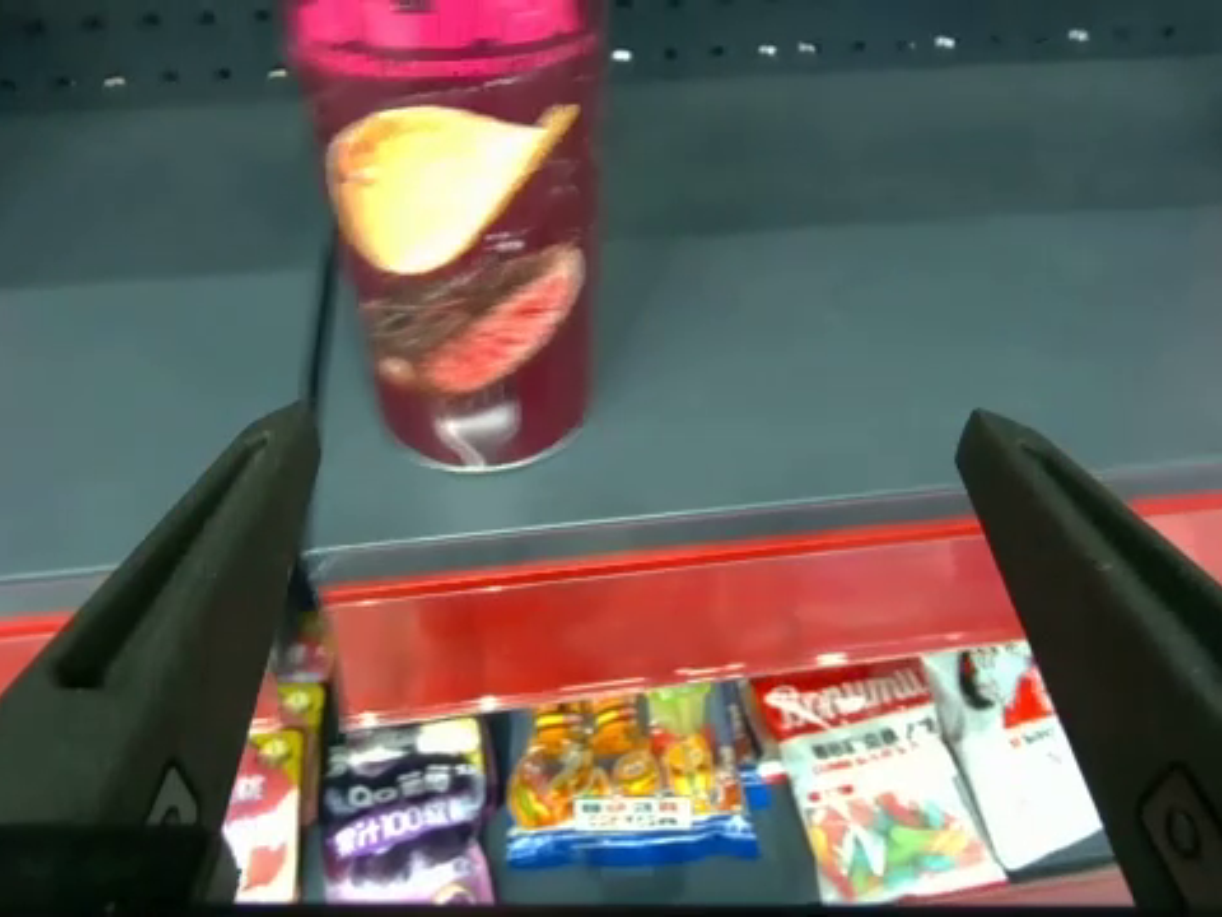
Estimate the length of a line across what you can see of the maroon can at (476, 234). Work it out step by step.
True span ~ 5.8 cm
Edges: (342, 234), (594, 234)
Span in pixels = 594 - 342 = 252 px
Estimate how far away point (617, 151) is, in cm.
37.1
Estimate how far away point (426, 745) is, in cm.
59.0
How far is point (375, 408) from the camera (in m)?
0.252
